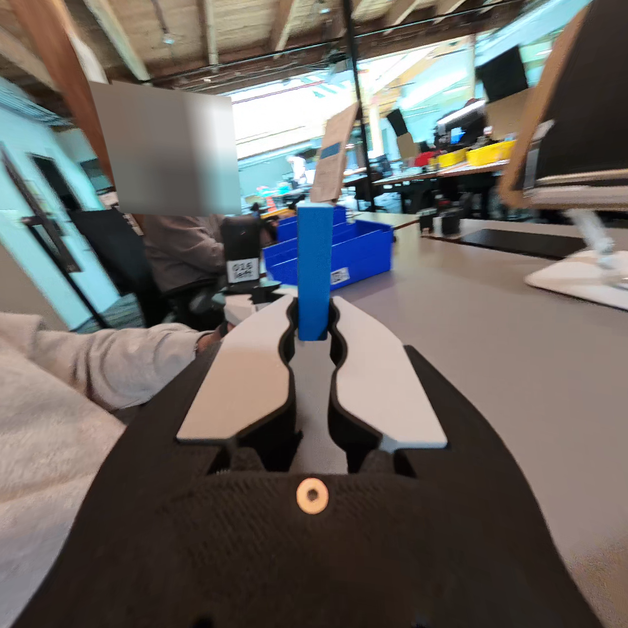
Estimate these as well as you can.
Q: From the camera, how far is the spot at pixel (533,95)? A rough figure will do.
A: 0.37 m or so.
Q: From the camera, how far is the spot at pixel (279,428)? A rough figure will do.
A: 0.07 m or so.
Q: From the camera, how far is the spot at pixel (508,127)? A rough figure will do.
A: 1.68 m or so.
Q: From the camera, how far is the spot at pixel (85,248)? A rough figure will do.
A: 4.19 m or so.
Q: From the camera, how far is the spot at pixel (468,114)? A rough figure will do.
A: 1.87 m or so.
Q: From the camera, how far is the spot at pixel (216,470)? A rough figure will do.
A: 0.06 m or so.
